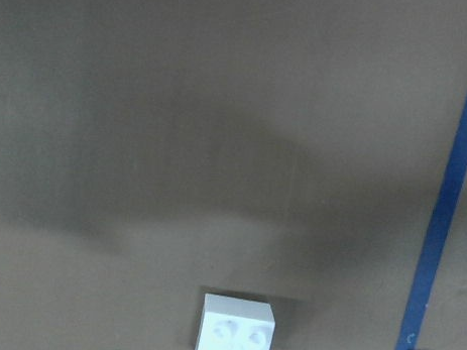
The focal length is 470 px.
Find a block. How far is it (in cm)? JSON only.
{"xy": [237, 326], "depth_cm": 20.8}
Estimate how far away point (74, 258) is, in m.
0.215
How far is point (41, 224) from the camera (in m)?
0.211
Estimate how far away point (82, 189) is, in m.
0.208
